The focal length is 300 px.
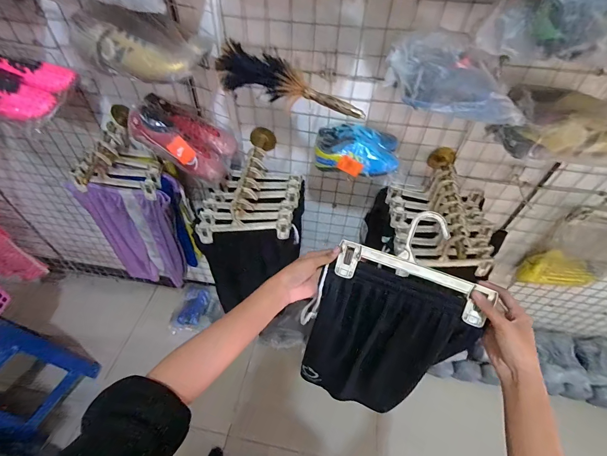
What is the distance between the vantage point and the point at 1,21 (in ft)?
2.439

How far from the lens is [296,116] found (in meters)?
0.801

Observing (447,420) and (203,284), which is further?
(203,284)

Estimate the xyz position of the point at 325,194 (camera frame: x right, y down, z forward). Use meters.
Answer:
(0.073, -0.109, 0.995)

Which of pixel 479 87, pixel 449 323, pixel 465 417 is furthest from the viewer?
pixel 465 417

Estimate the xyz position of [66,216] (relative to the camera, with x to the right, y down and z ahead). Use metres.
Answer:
(-1.037, -0.051, 1.321)

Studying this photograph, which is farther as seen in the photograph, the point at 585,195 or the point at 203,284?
the point at 203,284

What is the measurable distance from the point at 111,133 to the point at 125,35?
0.394 meters

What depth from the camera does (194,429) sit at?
1.166 metres

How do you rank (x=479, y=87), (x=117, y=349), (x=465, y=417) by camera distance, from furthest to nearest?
(x=117, y=349), (x=465, y=417), (x=479, y=87)

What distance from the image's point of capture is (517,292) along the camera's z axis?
1.245m

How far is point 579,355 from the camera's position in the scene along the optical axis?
132.7 cm

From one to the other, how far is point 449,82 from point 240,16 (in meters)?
0.453

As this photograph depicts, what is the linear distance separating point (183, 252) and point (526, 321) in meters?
1.020

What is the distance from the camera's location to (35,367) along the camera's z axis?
4.255ft

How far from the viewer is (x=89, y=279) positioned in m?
1.606

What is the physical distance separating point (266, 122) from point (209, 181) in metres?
0.223

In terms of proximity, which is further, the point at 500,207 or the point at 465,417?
the point at 465,417

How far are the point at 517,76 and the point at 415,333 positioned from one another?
0.584 m

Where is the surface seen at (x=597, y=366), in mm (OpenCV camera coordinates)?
(1272, 597, 1307)

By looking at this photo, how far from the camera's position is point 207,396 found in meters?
1.272

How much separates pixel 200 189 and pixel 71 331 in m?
1.163

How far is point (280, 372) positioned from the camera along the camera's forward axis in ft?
4.524
